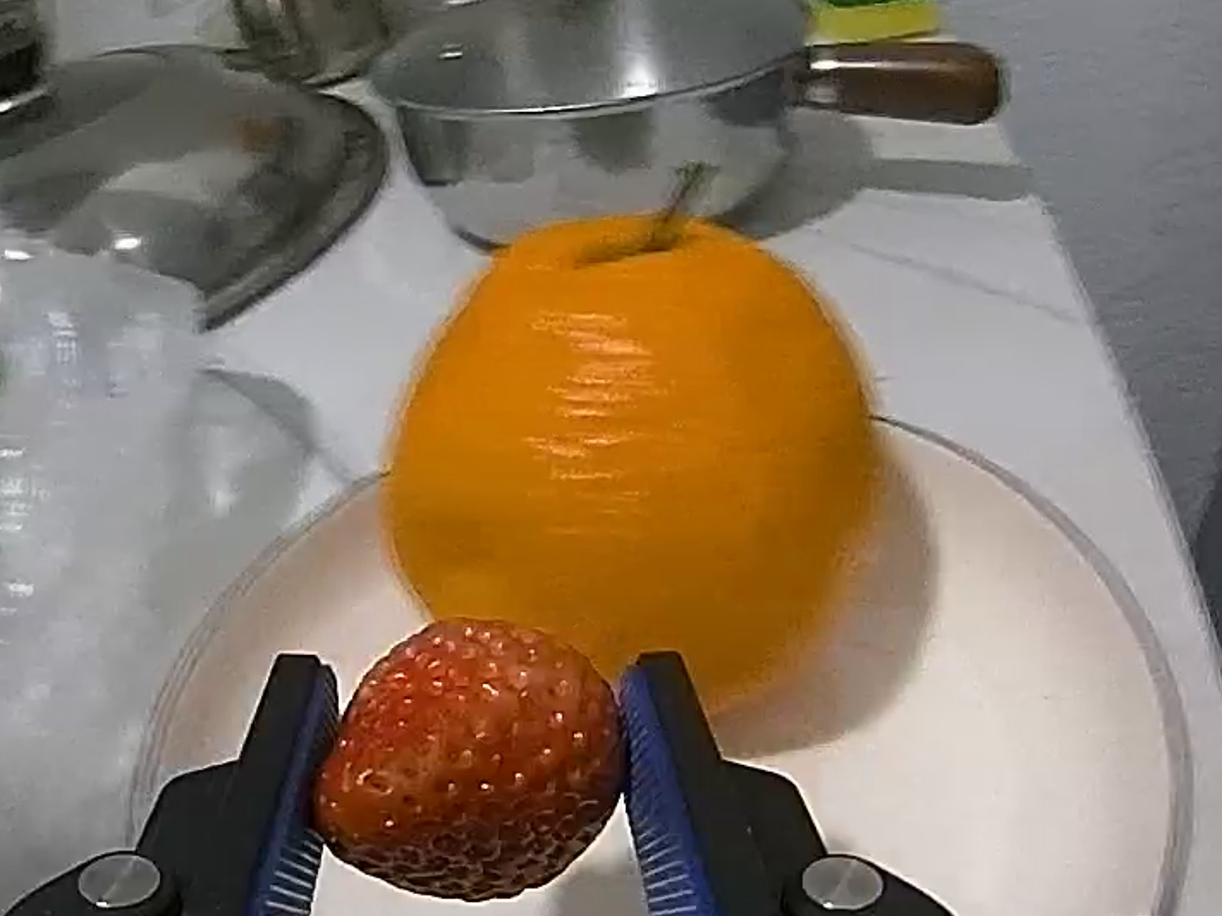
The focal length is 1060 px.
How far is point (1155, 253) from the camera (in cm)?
62.3
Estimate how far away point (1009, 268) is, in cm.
32.3
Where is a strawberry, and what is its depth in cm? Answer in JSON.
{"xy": [475, 765], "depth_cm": 10.1}
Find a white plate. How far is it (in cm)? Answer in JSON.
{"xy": [982, 726], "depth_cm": 18.2}
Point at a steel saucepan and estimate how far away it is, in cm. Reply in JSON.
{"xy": [561, 129], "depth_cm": 32.7}
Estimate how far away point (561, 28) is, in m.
0.385
